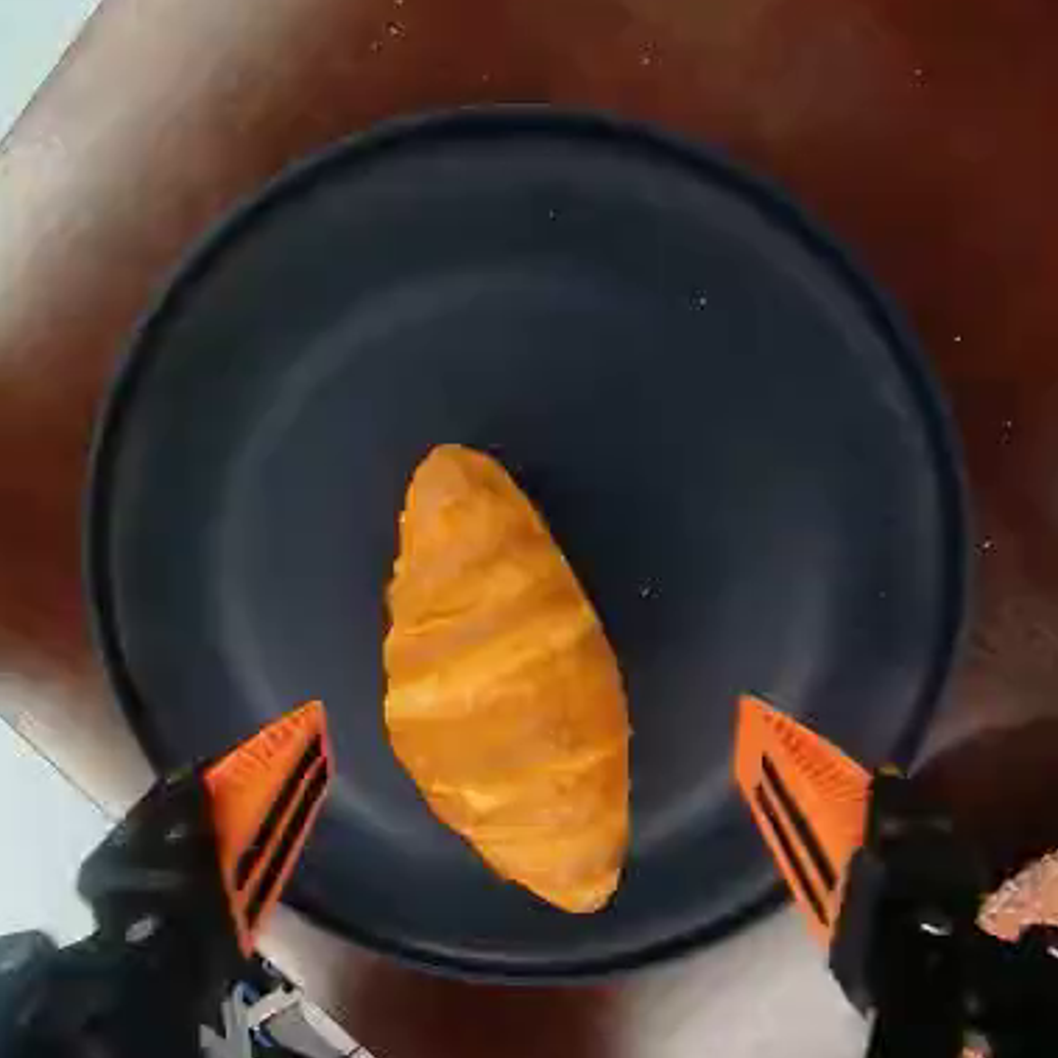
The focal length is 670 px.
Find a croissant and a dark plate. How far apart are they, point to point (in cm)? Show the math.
Croissant: pixel (509, 716), depth ≈ 17.1 cm
Dark plate: pixel (570, 297), depth ≈ 18.6 cm
Difference in the image plane ≈ 11.6 cm
Depth difference = 18.6 − 17.1 = 1.5 cm
Distance = √(difference in the image plane² + depth difference²) = √(11.6² + 1.5²) = 11.7 cm
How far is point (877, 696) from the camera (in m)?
0.198
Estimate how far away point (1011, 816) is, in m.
0.215
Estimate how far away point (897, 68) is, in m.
0.171
